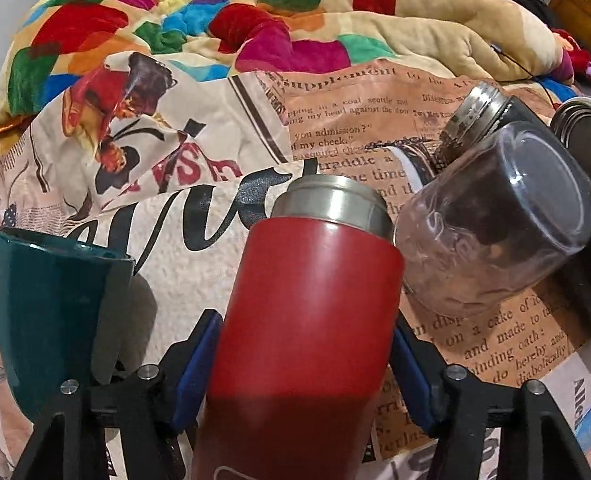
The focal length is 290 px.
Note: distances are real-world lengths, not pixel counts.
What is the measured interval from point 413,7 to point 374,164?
486 millimetres

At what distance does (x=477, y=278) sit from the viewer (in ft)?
0.324

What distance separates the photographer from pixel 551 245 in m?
0.066

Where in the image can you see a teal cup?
(51, 314)

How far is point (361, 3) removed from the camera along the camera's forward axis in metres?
0.404

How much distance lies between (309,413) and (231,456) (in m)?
0.029

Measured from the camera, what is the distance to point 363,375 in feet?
0.254

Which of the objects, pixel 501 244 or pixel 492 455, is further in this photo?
pixel 492 455

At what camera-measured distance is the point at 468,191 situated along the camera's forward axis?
0.089 m

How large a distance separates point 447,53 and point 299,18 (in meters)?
0.253

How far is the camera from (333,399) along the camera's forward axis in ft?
0.236

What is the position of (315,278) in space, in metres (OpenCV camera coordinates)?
(0.006, 0.011, 0.081)

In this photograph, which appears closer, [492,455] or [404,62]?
[492,455]

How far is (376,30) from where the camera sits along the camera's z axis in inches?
14.86

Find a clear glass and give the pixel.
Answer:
(492, 229)

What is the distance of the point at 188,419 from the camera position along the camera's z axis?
0.065 m

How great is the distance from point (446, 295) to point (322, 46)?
0.387m

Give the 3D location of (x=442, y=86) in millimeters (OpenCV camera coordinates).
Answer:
(204, -215, 328)

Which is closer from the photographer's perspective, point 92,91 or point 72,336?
point 72,336

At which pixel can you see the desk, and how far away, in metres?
(189, 295), 0.137 metres
